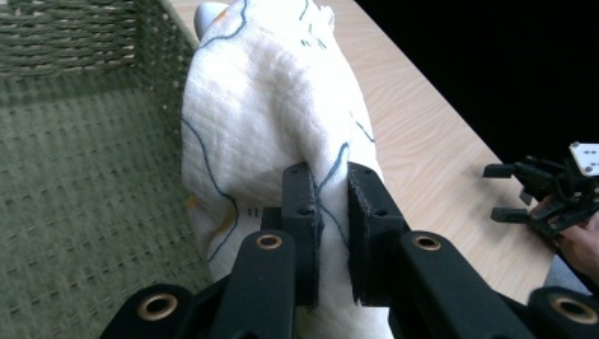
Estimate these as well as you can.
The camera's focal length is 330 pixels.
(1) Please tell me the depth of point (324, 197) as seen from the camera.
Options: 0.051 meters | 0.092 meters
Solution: 0.092 meters
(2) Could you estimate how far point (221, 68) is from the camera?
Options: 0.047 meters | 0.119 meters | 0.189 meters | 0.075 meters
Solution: 0.119 meters
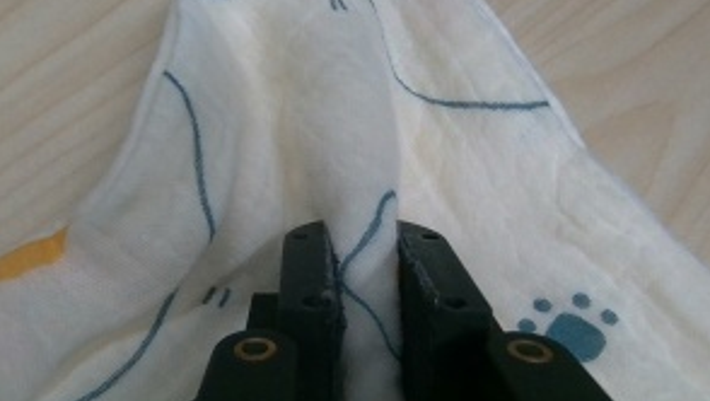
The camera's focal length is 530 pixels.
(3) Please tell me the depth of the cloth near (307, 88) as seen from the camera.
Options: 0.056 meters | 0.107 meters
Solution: 0.107 meters
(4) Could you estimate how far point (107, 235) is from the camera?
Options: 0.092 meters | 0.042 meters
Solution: 0.092 meters
